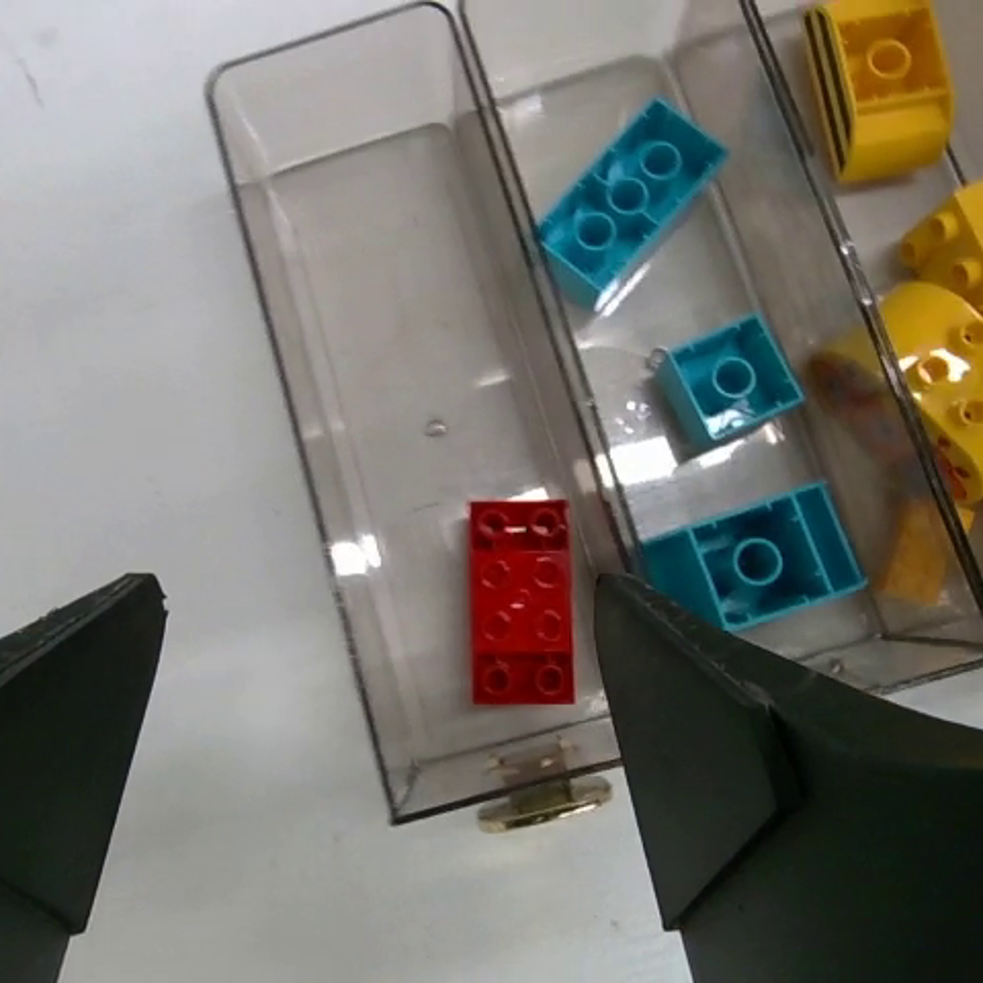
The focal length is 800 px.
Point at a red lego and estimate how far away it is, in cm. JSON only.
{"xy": [523, 623], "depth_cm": 24.5}
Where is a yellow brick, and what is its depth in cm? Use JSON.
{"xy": [877, 60], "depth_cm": 26.1}
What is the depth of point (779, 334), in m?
0.266
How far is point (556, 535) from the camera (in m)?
0.250
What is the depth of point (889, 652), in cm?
23.0
